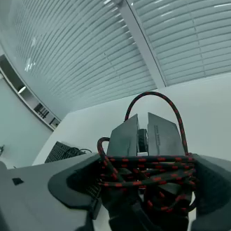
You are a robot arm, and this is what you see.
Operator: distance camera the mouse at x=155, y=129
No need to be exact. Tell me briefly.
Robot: 106 mm or so.
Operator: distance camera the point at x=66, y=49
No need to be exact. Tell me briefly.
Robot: 467 mm or so.
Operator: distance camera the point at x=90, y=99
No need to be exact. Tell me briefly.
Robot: 638 mm or so.
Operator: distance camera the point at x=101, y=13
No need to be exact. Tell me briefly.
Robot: 292 mm or so.
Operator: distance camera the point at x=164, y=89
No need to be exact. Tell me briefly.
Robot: 344 mm or so.
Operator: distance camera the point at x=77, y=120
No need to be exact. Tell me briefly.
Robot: 665 mm or so.
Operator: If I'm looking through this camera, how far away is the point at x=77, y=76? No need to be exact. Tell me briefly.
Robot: It's 557 mm away.
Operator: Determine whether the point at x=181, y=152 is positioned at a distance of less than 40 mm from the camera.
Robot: no
